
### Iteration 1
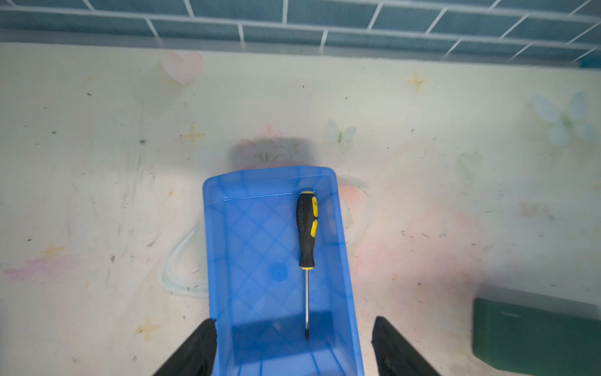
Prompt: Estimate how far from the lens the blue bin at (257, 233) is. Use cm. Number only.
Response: 25.7

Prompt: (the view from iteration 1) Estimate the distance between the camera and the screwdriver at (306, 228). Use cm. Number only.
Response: 24.4


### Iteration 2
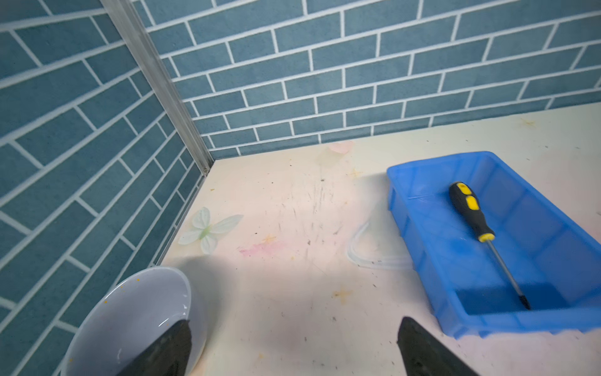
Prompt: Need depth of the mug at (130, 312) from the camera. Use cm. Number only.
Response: 24.8

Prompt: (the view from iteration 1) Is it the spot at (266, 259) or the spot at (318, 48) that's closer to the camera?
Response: spot at (266, 259)

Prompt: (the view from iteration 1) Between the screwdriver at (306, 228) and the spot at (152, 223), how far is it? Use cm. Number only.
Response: 18.5

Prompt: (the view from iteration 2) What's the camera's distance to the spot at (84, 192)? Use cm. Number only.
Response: 30.1

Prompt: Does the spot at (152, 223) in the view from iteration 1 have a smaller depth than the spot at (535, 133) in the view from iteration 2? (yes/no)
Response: yes

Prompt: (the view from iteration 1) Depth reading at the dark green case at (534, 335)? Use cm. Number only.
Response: 24.7

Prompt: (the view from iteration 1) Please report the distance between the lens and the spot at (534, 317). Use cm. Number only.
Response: 25.0

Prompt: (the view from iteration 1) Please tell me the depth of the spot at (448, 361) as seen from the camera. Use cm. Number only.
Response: 25.5

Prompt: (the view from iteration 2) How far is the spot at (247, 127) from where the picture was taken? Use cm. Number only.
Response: 52.4

